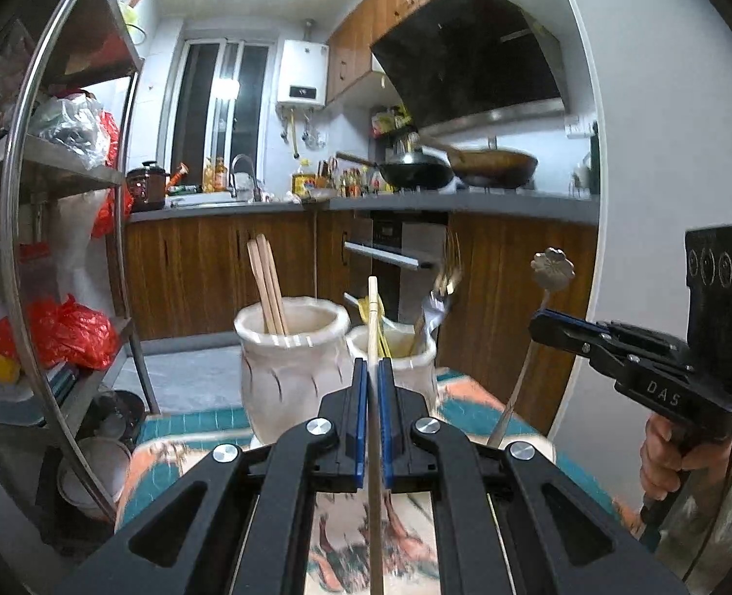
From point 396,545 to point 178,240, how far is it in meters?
1.567

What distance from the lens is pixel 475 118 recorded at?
1120mm

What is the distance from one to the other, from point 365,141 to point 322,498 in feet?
6.927

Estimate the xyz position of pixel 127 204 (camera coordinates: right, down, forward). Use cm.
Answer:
(-110.2, -42.6, 100.7)

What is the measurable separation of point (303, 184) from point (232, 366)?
1245 mm

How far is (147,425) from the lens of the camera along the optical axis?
251mm

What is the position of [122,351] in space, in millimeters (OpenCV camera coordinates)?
(-1348, 297, 1234)

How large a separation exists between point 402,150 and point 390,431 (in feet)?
6.075

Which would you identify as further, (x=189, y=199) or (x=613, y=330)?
(x=189, y=199)

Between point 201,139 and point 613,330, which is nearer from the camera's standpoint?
point 613,330

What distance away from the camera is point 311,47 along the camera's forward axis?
5.235 feet

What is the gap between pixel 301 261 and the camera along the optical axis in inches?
64.56

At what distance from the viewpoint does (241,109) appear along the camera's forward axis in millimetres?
1800

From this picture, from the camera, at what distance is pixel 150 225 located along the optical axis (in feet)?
3.940

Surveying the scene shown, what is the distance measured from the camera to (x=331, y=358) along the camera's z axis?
197 mm

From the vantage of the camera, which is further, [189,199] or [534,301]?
[189,199]

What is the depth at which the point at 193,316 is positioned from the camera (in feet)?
4.685

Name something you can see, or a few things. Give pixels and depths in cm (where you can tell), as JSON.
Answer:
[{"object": "flower-ended metal spoon", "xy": [552, 269], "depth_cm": 14.4}, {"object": "wooden chopstick", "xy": [372, 313]}, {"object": "printed cloth", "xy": [476, 410], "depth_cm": 33.6}]
